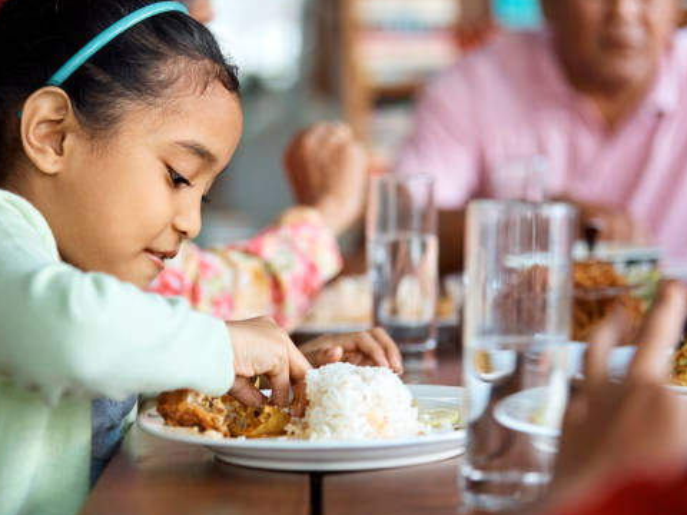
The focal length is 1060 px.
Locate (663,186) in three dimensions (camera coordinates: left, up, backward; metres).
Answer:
(-0.90, 0.20, -2.98)

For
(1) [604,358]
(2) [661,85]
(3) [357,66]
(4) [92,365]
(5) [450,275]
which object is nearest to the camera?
(1) [604,358]

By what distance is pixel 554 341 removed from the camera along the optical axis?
753 mm

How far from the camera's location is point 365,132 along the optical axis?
15.3ft

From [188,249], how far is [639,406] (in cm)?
115

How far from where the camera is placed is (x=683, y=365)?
109 centimetres

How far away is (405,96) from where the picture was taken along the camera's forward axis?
4.68 m

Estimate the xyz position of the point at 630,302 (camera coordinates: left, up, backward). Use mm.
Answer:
(-409, -64, -1518)

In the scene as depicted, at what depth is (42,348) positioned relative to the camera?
32.6 inches

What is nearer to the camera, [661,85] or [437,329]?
[437,329]

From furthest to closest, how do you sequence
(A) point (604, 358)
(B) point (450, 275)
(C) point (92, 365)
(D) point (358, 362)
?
(B) point (450, 275) > (D) point (358, 362) > (C) point (92, 365) > (A) point (604, 358)

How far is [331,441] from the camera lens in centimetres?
86

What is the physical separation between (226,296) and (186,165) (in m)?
0.59

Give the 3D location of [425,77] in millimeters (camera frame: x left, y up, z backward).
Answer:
(-355, 776, -4573)

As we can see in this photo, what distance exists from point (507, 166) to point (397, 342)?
36.7 inches

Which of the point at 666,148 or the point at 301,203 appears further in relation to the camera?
the point at 666,148

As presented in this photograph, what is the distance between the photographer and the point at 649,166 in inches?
116

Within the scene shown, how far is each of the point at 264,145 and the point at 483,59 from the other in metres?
2.68

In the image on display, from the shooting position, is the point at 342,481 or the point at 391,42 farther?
the point at 391,42

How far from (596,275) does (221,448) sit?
812mm

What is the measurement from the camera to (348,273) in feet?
7.40

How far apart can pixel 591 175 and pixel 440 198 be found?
17.7 inches

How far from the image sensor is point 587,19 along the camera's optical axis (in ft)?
9.29
